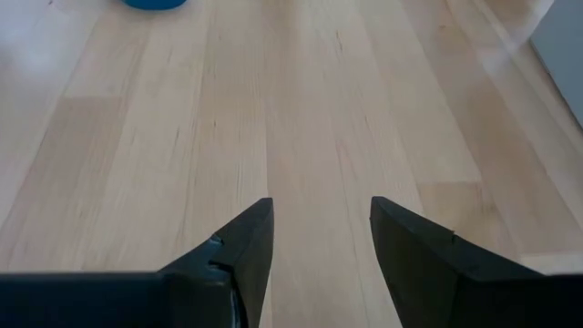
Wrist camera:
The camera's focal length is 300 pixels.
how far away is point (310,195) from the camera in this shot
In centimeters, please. It's 18 centimeters away.
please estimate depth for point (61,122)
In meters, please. Estimated at 0.19 meters.
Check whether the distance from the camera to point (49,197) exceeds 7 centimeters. yes
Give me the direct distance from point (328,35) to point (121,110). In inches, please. My estimate is 7 inches.
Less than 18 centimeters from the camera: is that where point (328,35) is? no
